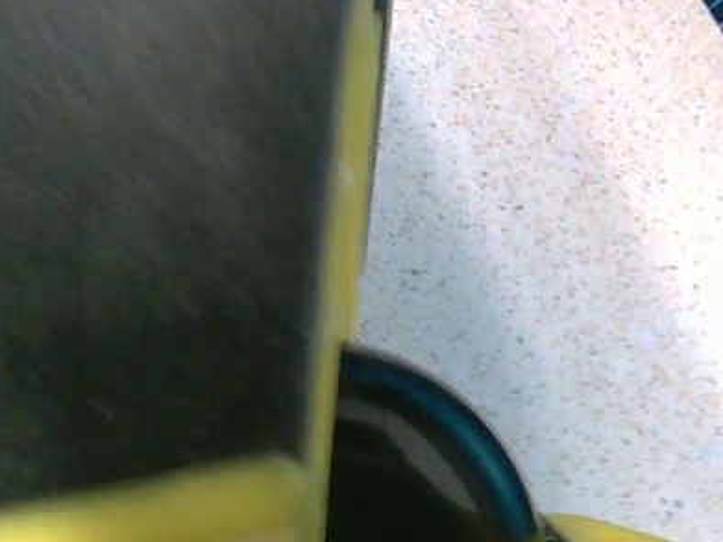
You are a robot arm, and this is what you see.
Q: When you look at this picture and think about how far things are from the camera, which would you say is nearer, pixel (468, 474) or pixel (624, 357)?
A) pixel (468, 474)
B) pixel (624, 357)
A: A
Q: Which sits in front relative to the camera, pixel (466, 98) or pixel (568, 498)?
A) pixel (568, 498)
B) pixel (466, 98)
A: A
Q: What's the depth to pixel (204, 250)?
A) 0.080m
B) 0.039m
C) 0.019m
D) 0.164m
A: B
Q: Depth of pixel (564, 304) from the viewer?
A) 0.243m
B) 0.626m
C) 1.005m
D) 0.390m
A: D
